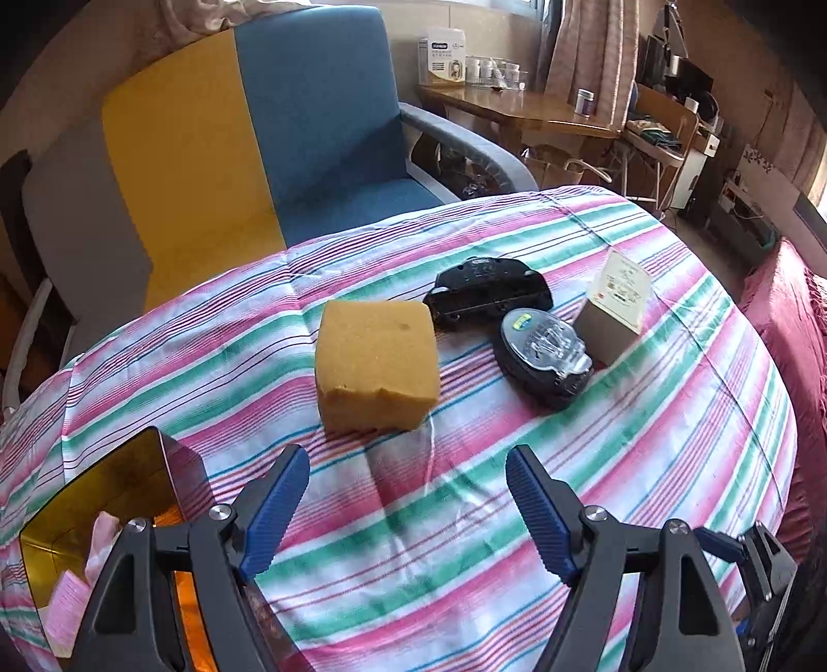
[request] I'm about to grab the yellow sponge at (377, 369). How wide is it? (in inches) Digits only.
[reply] 2.7
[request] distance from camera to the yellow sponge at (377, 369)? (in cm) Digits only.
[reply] 16.7
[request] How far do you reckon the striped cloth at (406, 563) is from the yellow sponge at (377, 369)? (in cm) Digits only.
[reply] 11.5
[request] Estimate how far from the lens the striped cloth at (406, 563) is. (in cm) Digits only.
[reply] 15.9
